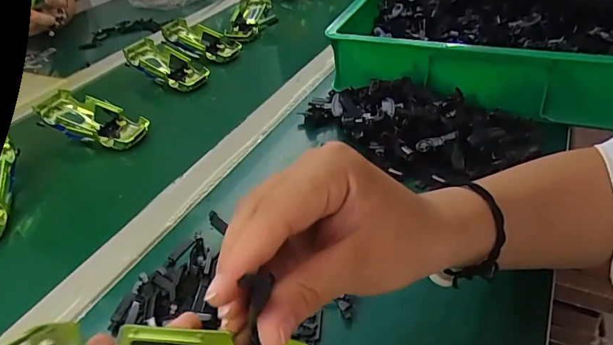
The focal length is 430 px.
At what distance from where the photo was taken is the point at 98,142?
1.630 ft

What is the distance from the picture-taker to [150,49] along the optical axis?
0.648 m

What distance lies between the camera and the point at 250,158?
456 millimetres

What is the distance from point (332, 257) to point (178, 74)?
20.64 inches

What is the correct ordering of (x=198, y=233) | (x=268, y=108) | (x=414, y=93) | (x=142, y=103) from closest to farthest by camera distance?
(x=198, y=233) → (x=414, y=93) → (x=268, y=108) → (x=142, y=103)

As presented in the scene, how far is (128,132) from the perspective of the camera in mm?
525

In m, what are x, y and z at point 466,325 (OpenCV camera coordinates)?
(0.103, 0.099, 0.279)

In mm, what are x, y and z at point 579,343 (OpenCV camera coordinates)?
(573, 361, 911)

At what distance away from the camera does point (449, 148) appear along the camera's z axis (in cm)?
40.8

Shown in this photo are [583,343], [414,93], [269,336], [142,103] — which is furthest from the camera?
[583,343]

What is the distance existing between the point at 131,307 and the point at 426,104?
32.6cm

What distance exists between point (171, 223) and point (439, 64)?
0.319 m

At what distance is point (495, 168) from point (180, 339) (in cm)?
31.6

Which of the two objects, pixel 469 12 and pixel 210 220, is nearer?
pixel 210 220

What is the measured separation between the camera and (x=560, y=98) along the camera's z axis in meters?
0.432

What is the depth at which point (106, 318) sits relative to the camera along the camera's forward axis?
311mm

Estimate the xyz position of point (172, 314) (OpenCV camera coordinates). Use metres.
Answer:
(-0.095, 0.101, 0.301)

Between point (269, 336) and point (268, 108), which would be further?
point (268, 108)

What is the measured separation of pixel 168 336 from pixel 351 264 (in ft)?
0.296

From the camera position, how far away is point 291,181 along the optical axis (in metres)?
0.174

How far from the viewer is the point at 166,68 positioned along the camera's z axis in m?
0.642

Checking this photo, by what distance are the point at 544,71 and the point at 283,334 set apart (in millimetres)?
394

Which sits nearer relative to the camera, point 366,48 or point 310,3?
point 366,48
